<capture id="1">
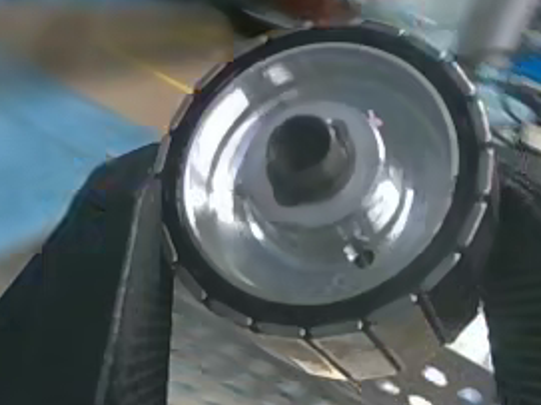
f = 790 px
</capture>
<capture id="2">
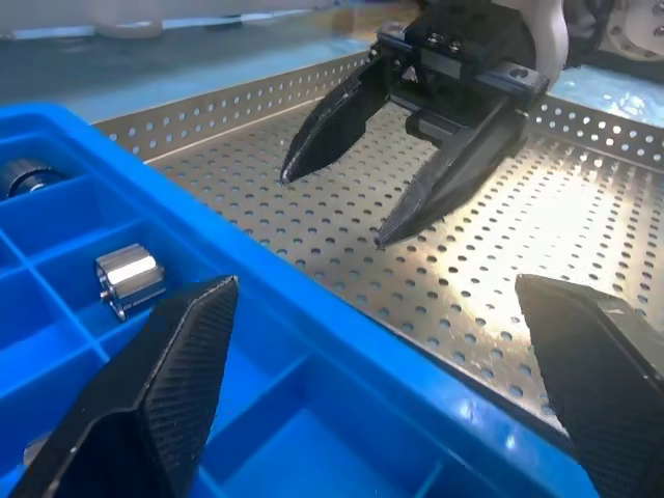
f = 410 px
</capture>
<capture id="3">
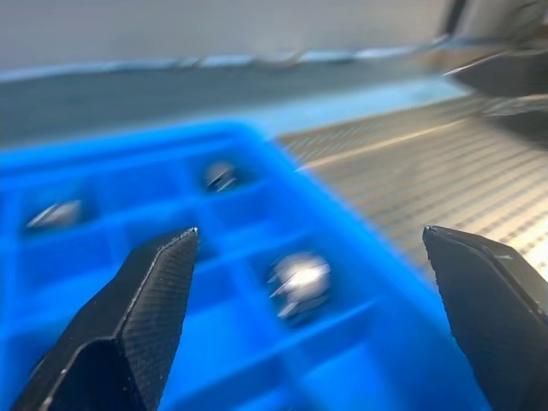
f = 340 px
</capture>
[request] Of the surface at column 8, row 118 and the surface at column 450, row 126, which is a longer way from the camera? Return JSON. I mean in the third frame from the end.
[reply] {"result": "surface at column 8, row 118"}
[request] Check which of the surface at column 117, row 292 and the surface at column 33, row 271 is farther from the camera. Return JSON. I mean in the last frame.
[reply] {"result": "surface at column 33, row 271"}
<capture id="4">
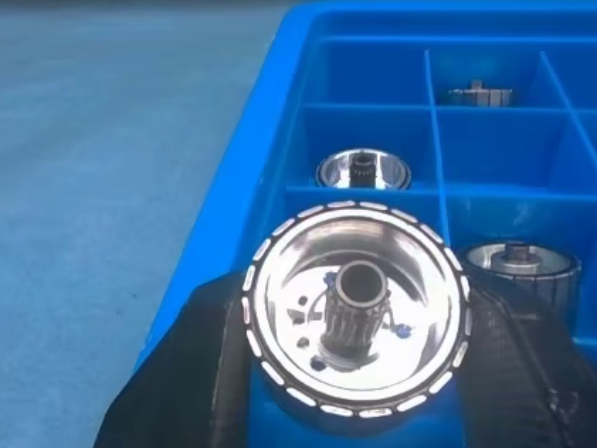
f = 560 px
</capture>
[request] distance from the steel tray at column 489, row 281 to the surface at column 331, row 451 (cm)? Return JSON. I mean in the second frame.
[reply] {"result_cm": 14}
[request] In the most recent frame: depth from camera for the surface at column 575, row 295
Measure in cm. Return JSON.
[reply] {"result_cm": 16}
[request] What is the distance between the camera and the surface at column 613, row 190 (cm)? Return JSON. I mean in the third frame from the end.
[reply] {"result_cm": 35}
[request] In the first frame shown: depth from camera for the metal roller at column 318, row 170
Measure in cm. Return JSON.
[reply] {"result_cm": 9}
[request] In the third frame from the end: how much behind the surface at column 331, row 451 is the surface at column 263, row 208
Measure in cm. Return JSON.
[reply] {"result_cm": 14}
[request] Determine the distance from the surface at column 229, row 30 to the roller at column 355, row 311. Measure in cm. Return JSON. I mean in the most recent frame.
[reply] {"result_cm": 38}
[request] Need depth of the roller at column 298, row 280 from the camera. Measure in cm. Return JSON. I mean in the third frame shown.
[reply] {"result_cm": 18}
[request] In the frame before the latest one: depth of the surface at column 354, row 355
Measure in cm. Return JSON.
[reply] {"result_cm": 17}
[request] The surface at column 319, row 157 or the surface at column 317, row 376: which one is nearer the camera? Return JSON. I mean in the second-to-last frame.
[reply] {"result": "surface at column 317, row 376"}
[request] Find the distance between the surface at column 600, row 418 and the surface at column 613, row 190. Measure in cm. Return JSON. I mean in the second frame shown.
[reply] {"result_cm": 35}
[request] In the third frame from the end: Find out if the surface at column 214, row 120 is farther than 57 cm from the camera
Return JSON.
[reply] {"result": false}
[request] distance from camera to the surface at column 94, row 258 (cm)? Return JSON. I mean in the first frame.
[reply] {"result_cm": 8}
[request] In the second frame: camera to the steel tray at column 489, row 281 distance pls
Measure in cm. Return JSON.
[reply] {"result_cm": 24}
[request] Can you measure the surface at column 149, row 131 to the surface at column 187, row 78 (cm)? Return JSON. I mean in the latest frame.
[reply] {"result_cm": 7}
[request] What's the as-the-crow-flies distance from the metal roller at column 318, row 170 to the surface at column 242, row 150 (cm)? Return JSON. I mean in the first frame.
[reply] {"result_cm": 1}
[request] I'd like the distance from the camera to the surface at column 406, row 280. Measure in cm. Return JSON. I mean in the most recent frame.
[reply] {"result_cm": 10}
